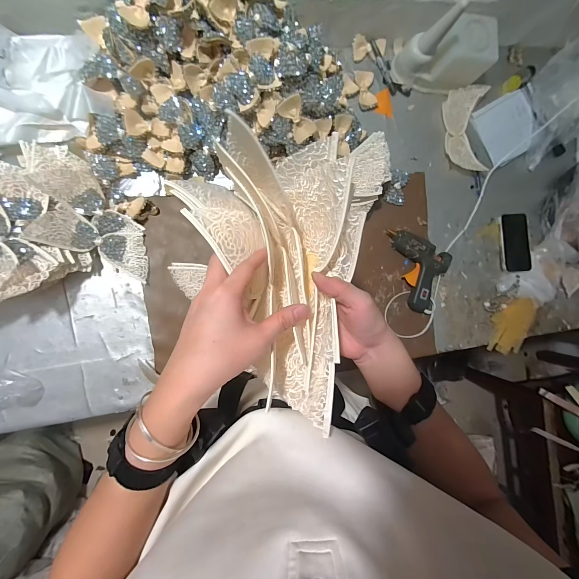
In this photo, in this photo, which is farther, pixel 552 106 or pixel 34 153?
pixel 552 106

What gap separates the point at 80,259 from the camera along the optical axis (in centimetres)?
56.1

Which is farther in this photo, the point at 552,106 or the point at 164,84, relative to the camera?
the point at 552,106

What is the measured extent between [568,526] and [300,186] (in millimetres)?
1619

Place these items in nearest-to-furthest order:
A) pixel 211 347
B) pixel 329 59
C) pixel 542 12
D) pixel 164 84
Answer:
1. pixel 211 347
2. pixel 164 84
3. pixel 329 59
4. pixel 542 12

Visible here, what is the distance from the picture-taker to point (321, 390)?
0.289 meters

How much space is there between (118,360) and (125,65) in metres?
0.599

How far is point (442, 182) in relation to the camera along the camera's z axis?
0.754 metres

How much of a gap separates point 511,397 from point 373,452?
53.05 inches

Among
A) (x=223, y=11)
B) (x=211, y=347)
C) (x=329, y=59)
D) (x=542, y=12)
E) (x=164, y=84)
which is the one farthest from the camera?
(x=542, y=12)

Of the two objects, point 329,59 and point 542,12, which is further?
point 542,12

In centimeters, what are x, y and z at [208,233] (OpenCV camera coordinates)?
(-7.9, -5.5, 27.6)

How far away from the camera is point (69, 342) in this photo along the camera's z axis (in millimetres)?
599

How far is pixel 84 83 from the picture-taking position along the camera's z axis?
1.703ft

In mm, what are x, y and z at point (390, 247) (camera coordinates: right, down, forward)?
(255, -108, 720)

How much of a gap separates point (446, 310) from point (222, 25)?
0.789 metres

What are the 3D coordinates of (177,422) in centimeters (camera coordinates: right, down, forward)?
(-9.2, 11.0, 23.3)

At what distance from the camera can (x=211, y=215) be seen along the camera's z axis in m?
0.287

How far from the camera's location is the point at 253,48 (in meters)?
0.511

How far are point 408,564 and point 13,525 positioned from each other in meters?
1.331

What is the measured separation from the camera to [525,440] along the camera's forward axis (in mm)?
1217

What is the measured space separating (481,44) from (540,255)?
0.532 metres

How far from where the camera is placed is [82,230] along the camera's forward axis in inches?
22.10
